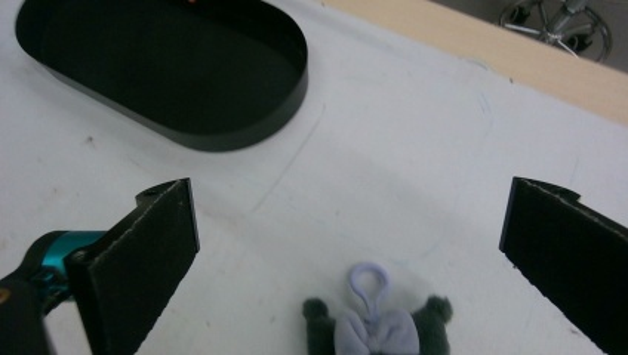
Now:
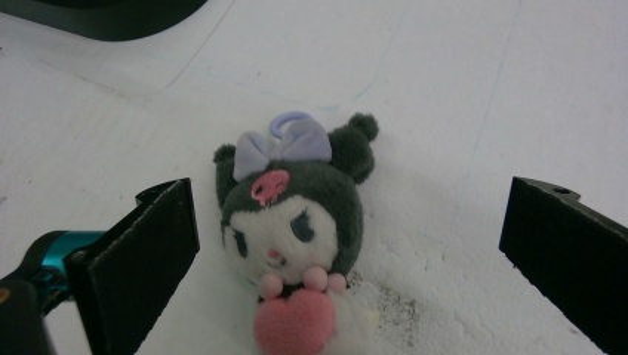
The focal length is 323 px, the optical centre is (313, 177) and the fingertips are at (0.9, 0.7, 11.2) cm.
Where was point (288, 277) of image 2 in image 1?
out of view
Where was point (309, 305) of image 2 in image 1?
out of view
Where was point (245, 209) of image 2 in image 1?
out of view
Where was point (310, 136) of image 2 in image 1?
[404, 332]
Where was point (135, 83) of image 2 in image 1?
[220, 202]
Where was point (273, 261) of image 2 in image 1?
out of view
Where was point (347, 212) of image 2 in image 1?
out of view
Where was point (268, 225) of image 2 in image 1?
out of view
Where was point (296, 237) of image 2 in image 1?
out of view
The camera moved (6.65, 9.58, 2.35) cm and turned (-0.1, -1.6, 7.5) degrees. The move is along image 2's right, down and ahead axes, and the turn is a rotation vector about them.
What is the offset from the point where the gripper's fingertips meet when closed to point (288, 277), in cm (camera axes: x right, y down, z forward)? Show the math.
In image 1: out of view, so can't triangulate
Depth ≈ 12.4 cm
Right of the camera = (x - centre x) * depth / focal length = (288 - 313) * 12.4 / 323 = -1.0 cm
Down from the camera = (y - centre y) * depth / focal length = (277 - 177) * 12.4 / 323 = 3.8 cm
Offset = (right, down, depth) - fingertips = (-1.0, 3.8, 12.4) - (0.9, 0.7, 11.2) = (-1.9, 3.1, 1.2) cm
Would the fingertips close on that exact spot? no
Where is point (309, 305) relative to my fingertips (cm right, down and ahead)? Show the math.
In image 1: out of view, so can't triangulate
Depth ≈ 11.6 cm
Right of the camera = (x - centre x) * depth / focal length = (309 - 313) * 11.6 / 323 = -0.1 cm
Down from the camera = (y - centre y) * depth / focal length = (305 - 177) * 11.6 / 323 = 4.6 cm
Offset = (right, down, depth) - fingertips = (-0.1, 4.6, 11.6) - (0.9, 0.7, 11.2) = (-1.0, 3.9, 0.4) cm
Would the fingertips close on that exact spot? no
